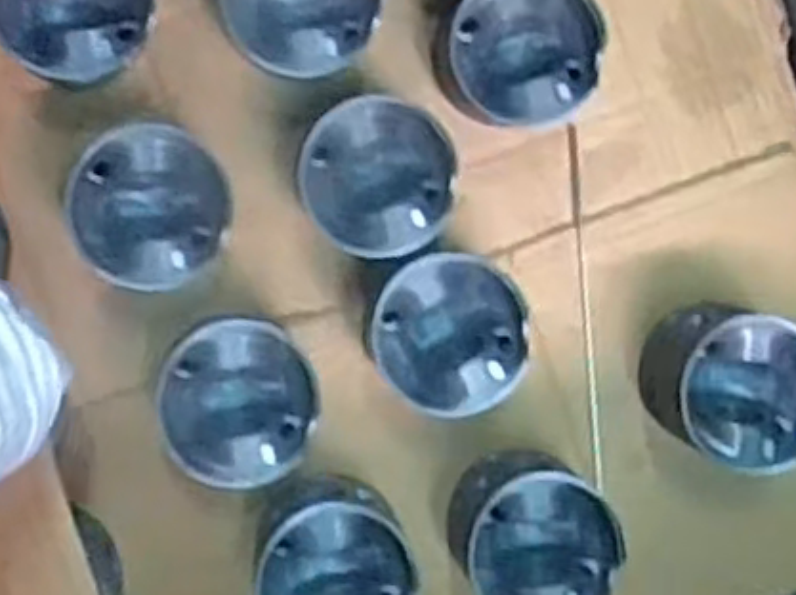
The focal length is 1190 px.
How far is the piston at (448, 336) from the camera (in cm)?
69.6
